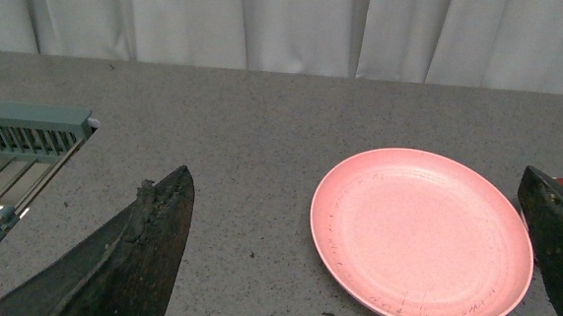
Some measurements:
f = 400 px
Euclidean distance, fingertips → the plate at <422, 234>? 359 mm
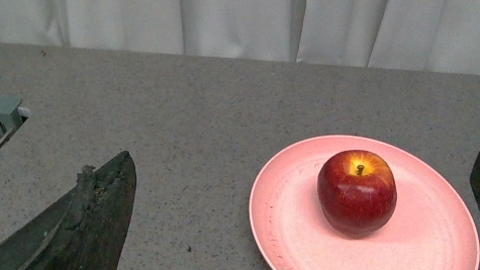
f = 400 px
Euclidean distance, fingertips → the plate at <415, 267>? 345 mm
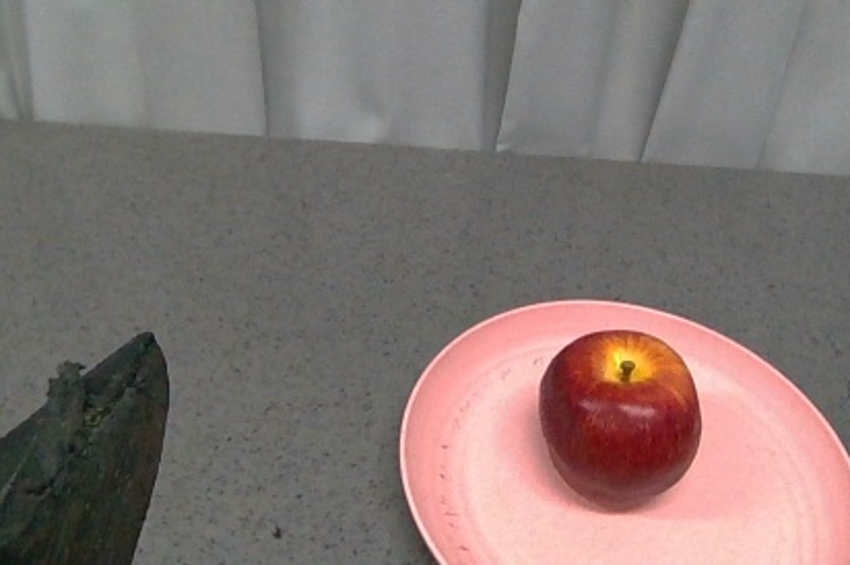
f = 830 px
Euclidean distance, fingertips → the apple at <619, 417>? 292 mm
